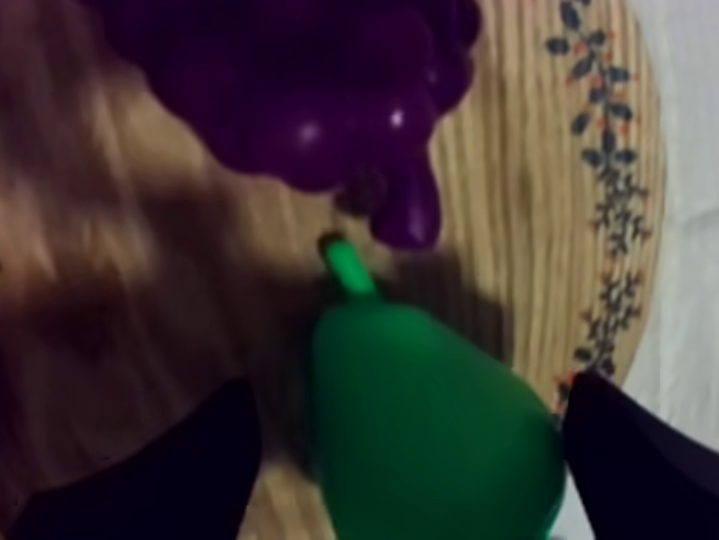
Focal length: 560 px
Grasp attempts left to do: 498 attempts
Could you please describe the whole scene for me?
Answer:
A green toy pear and a bunch of shiny purple toy grapes rest on a wooden surface with a floral pattern along its rounded edge. The dark fingers of a gripper are on either side of the pear, and a white surface shows at the right.
Give the 3D distance separating point (297, 69) and the grapes at (315, 73). [centimetres]
Answer:
The distance is about 0.3 cm.
Where along the depth axis is point (425, 208), counting from the camera? [centimetres]
Answer:
12.4 cm, roughly.
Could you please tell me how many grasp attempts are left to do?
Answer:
There are 498 attempts left to do.
Given point (273, 451) and the grapes at (315, 73), return the one closer to the camera.
Answer:
Looks like the grapes at (315, 73).
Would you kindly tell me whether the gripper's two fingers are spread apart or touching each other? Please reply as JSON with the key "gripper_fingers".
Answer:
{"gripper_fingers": "spread apart"}
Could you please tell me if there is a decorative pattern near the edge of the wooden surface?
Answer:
Yes, there is.
